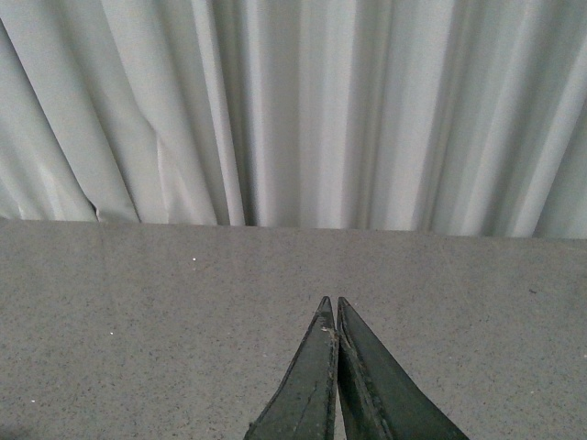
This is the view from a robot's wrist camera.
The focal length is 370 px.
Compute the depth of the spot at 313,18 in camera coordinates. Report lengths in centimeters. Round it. 55 cm
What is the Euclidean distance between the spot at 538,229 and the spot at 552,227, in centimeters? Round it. 2 cm
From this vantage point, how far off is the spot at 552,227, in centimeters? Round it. 67 cm
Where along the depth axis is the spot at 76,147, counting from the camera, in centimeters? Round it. 62 cm
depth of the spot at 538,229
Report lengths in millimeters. 675 mm
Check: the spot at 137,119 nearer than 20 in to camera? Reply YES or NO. NO
